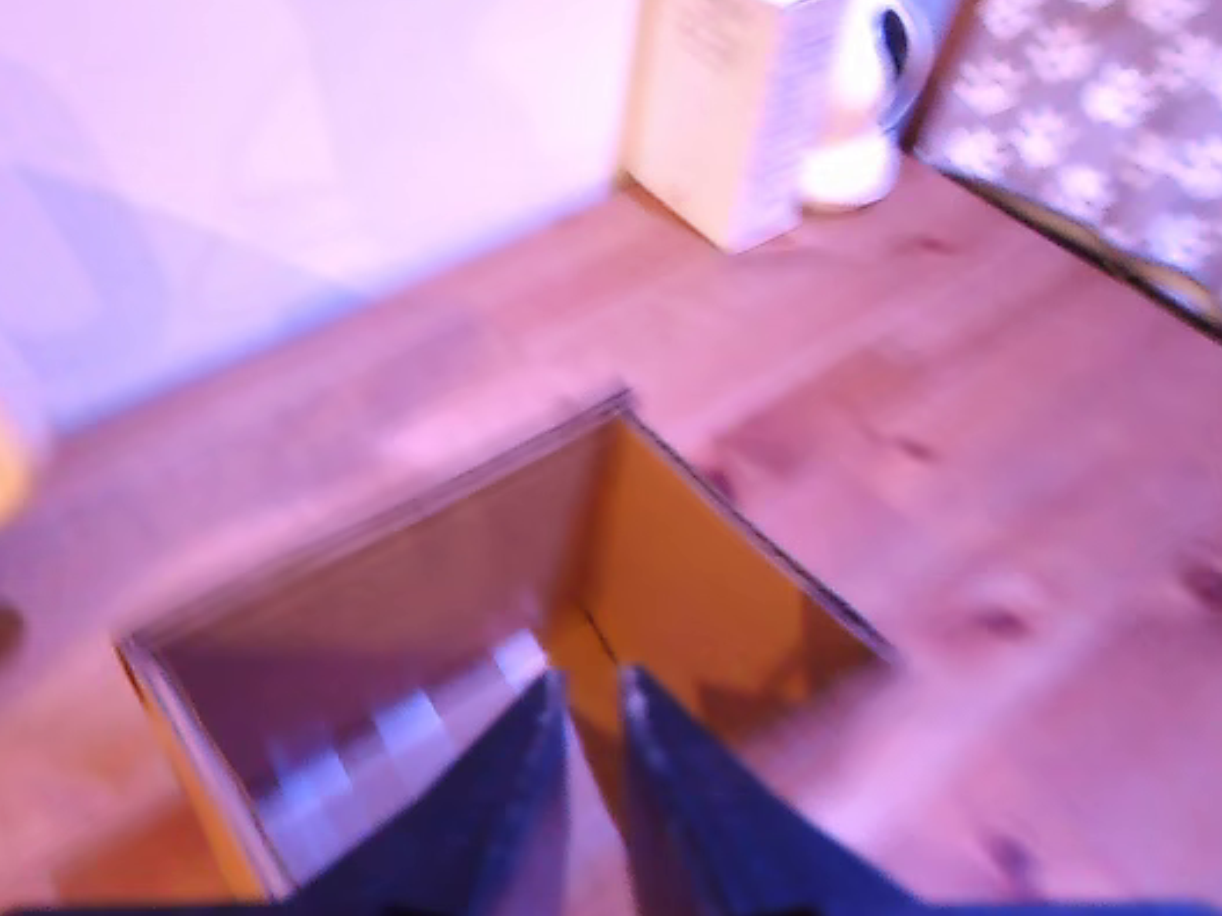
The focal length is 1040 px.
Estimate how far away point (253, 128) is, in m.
0.494
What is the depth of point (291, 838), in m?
0.338
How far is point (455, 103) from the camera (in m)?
0.559
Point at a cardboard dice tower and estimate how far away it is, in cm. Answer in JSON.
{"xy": [314, 692], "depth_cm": 33.0}
